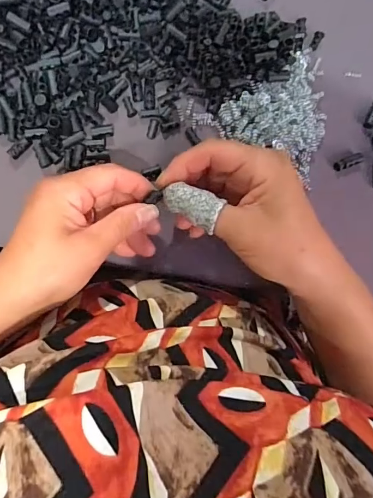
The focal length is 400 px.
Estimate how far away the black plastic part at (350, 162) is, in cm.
35.3
